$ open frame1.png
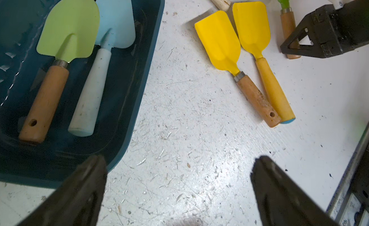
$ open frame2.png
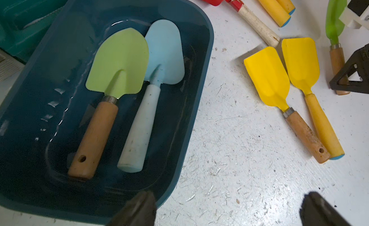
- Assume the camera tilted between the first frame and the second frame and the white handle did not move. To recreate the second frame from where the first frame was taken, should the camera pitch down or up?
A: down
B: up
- B: up
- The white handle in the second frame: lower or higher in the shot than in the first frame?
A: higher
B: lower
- B: lower
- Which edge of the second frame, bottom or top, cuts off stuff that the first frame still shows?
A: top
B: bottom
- B: bottom
